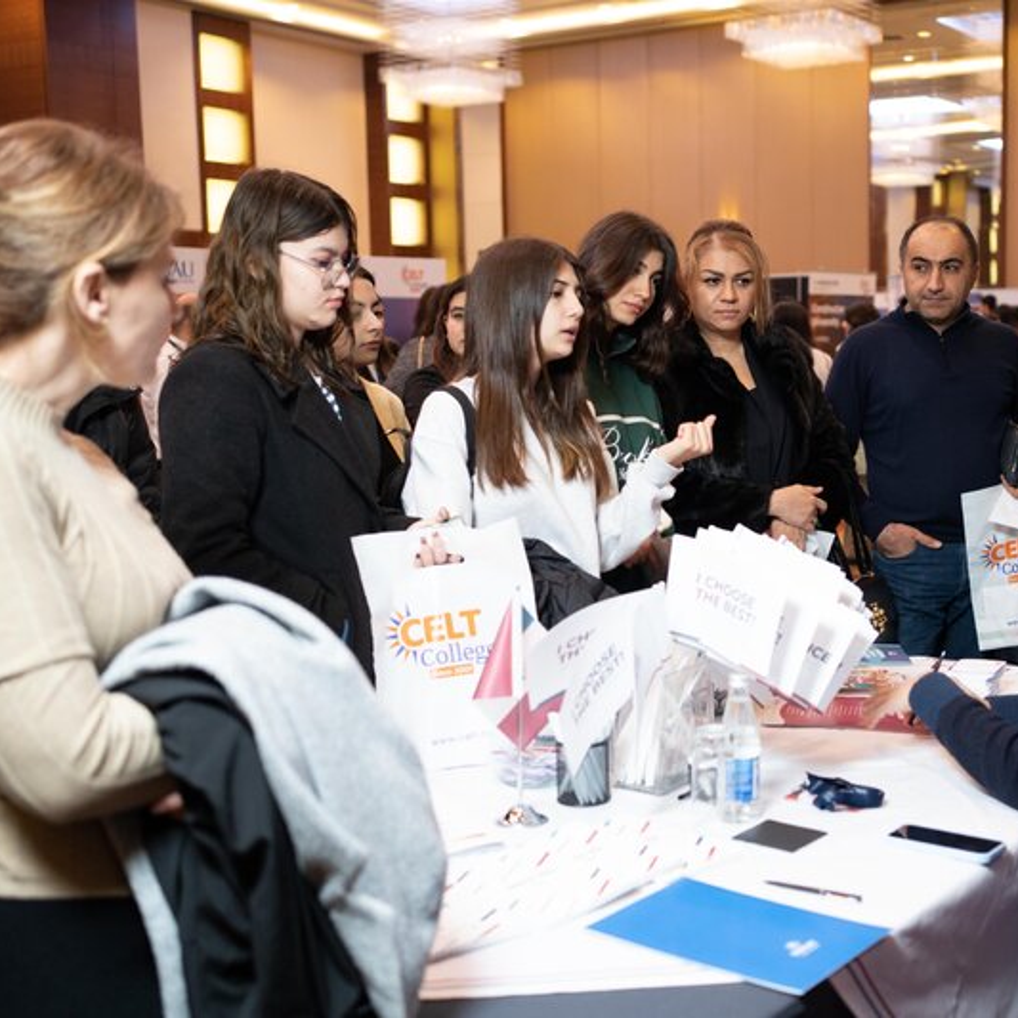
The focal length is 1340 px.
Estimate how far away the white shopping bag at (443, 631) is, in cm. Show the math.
Opposite edges: (445, 526), (445, 768)
Real size ≈ 37.6 cm
Size in the image = 768 - 526 = 242 px
Distance from the camera = focal length × real size / size in the image = 1340 × 37.6 / 242 = 208.2 cm
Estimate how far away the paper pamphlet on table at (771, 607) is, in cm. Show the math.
Opposite edges: (672, 538), (873, 643)
Real size ≈ 34.0 cm
Size in the image = √((873 - 672)² + (643 - 538)²) = 227 px
Distance from the camera = focal length × real size / size in the image = 1340 × 34.0 / 227 = 200.7 cm
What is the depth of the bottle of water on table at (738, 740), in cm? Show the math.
Opposite edges: (742, 675), (736, 824)
Real size ≈ 21.9 cm
Size in the image = √((742 - 736)² + (824 - 675)²) = 149 px
Distance from the camera = focal length × real size / size in the image = 1340 × 21.9 / 149 = 197.0 cm
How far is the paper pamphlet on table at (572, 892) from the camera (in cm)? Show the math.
Opposite edges: (435, 934), (716, 842)
Real size ≈ 38.2 cm
Size in the image = √((716 - 435)² + (934 - 842)²) = 296 px
Distance from the camera = focal length × real size / size in the image = 1340 × 38.2 / 296 = 172.9 cm
